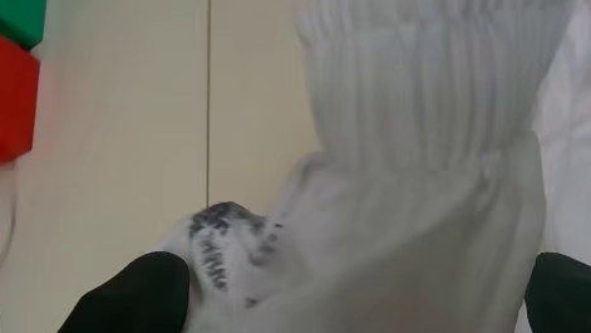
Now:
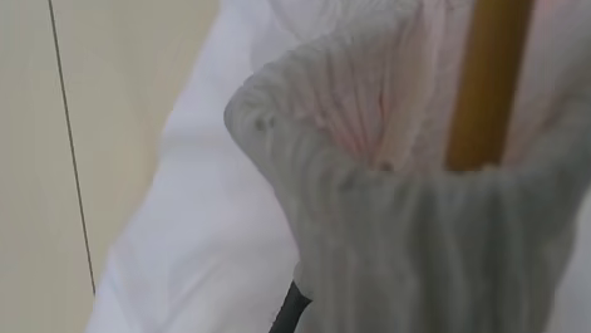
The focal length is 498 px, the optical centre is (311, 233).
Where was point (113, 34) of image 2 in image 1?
[258, 97]
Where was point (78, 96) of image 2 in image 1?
[218, 140]
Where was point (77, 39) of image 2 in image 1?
[225, 99]
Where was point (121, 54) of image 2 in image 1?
[262, 112]
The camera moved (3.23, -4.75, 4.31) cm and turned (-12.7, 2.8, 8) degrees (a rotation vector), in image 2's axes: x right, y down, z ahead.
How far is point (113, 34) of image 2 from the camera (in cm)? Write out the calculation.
In image 1: (258, 97)
Lens distortion: small
Corrected for the turn = (258, 97) rotated by (12.7, -2.8, -8) degrees = (199, -21)
Disparity in x = 199 - 113 = 86 px
Pixels from centre = 199 - 311 = -112 px
Depth = (focal length * move right - pixels from centre * move ahead) / disparity = (498 * 3.23 - (-112) * 4.31) / 86 = (1608.54 - (-482.72)) / 86 = 2091.26 / 86 = 24.3 cm
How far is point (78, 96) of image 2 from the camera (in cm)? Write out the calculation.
In image 1: (218, 140)
Lens distortion: small
Corrected for the turn = (218, 140) rotated by (12.7, -2.8, -8) degrees = (164, 35)
Disparity in x = 164 - 78 = 86 px
Pixels from centre = 164 - 311 = -147 px
Depth = (focal length * move right - pixels from centre * move ahead) / disparity = (498 * 3.23 - (-147) * 4.31) / 86 = (1608.54 - (-633.57)) / 86 = 2242.11 / 86 = 26.1 cm
